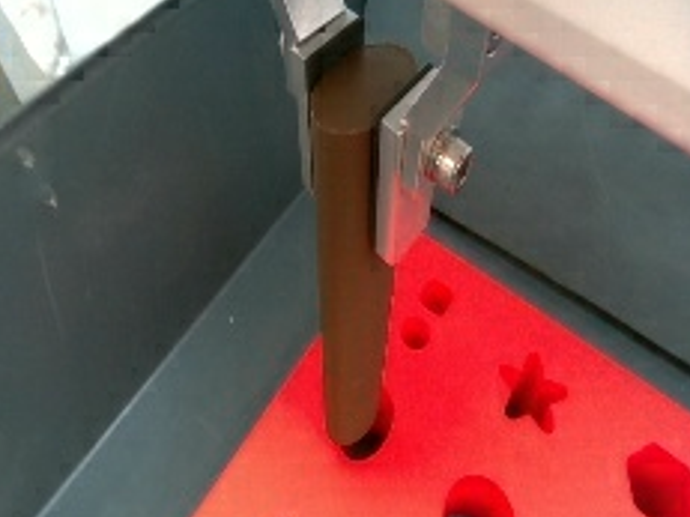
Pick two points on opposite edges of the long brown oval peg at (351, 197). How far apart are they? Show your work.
Real size ≈ 13.6 cm
Endpoints: (328, 427), (366, 50)
Apparent size = √((366 - 328)² + (427 - 50)²) = 379 px
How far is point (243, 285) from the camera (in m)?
0.368
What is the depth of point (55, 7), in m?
0.283
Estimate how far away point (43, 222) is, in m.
0.257
